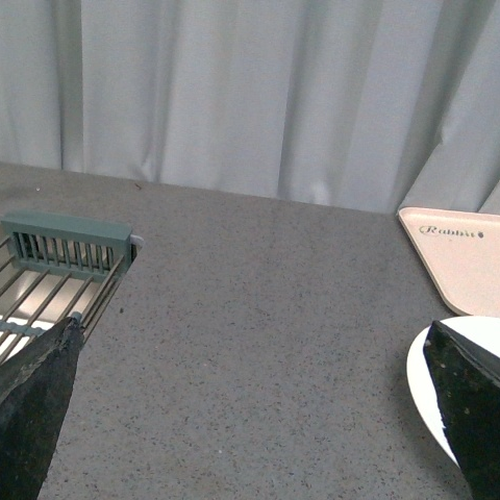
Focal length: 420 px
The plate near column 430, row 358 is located 0.041 m from the end effector's fingertips.
